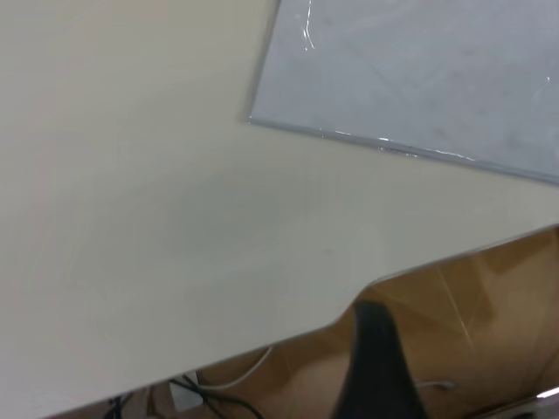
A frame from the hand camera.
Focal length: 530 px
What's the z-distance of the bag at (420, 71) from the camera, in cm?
~52.0 cm
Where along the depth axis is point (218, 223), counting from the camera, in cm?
~48.1 cm
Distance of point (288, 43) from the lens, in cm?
~53.2 cm
